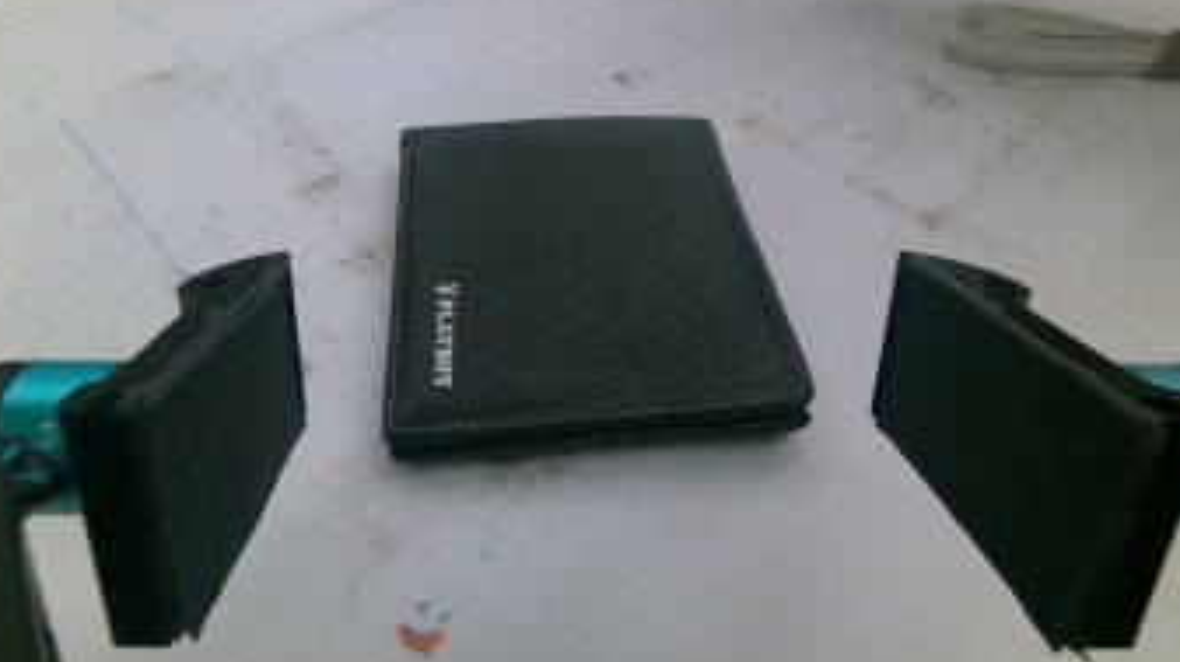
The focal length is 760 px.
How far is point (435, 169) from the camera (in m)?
0.231
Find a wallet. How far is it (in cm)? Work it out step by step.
Location: (586, 278)
Edges: (394, 294), (764, 266)
Span in the image = √((764 - 394)² + (294 - 266)²) = 371 px
Actual span ≈ 9.7 cm
Depth = focal length × actual span / span in the image = 760 × 9.7 / 371 = 19.9 cm
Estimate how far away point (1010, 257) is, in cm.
22.5
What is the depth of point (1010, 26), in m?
0.287
